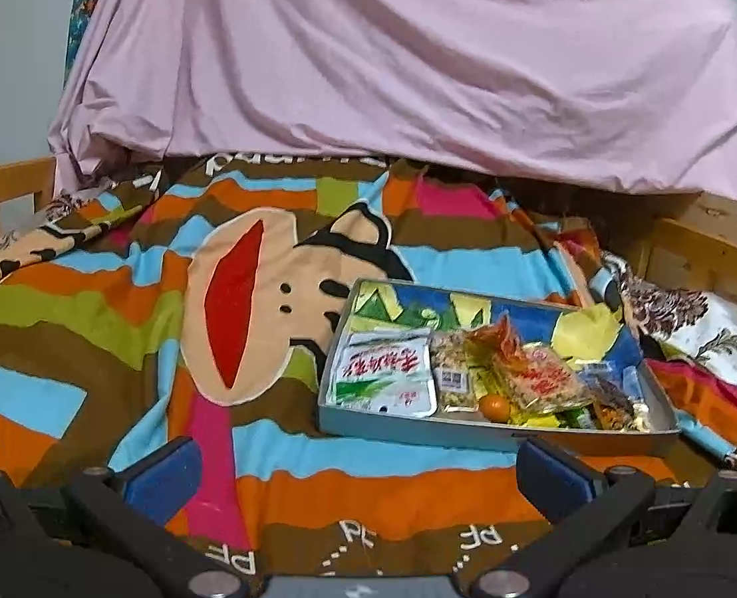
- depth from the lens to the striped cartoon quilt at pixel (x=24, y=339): 355 mm
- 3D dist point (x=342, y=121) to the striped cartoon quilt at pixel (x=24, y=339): 618 mm
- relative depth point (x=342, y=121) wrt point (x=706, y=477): 449 mm
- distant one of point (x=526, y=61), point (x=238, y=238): Point (x=526, y=61)
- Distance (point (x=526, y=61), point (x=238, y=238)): 562 mm
